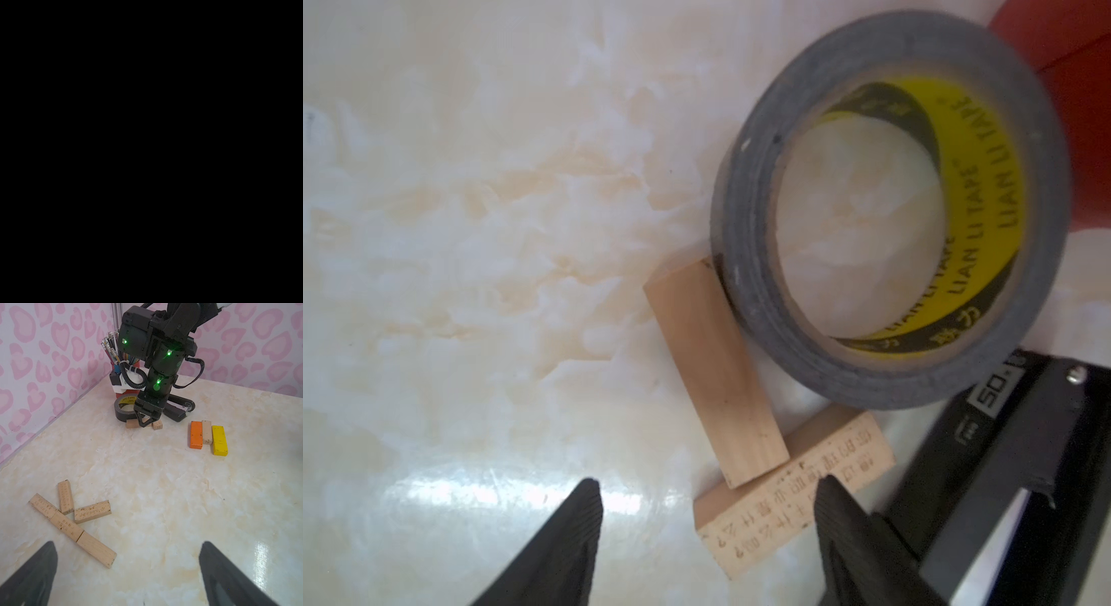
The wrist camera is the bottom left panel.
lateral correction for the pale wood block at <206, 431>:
right
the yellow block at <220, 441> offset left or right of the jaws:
right 236 mm
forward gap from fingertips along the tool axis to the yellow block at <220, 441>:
337 mm
